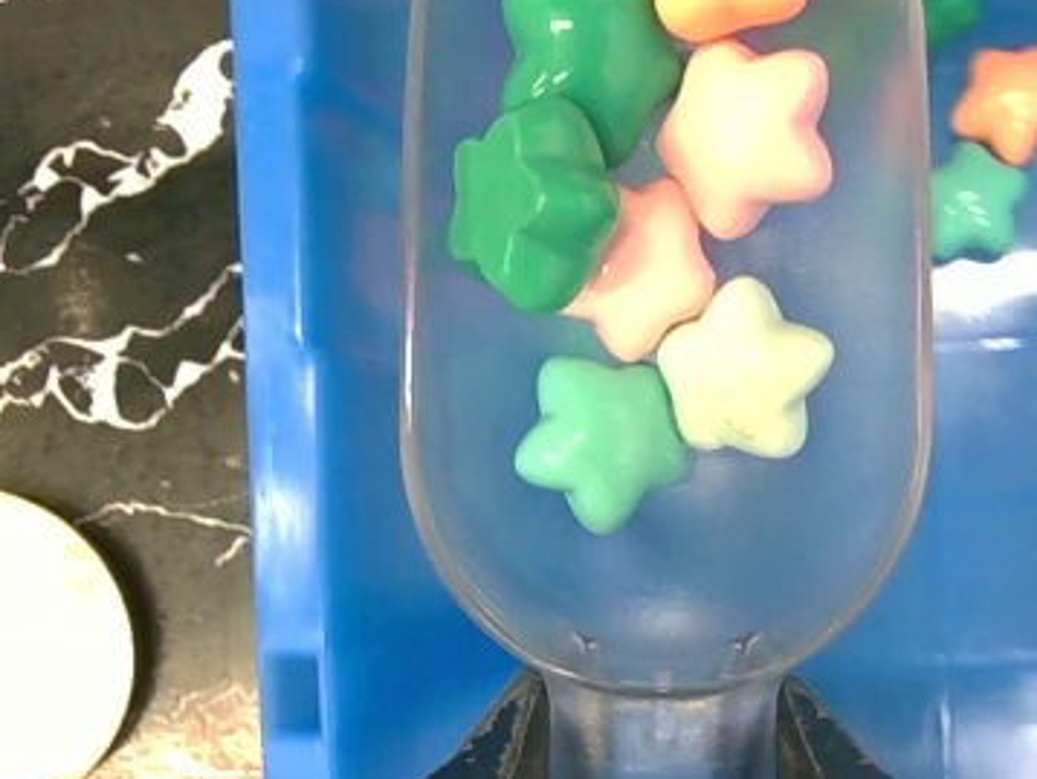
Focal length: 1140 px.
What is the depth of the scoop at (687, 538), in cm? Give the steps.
True size ≈ 5.2 cm
Endpoints: (424, 538), (902, 538)
Size in pixels = 902 - 424 = 478 px
Depth = focal length · true size / size in pixels = 1140 · 5.2 / 478 = 12.4 cm
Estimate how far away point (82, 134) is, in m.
0.293
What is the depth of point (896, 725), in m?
0.249
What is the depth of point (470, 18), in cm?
12.4
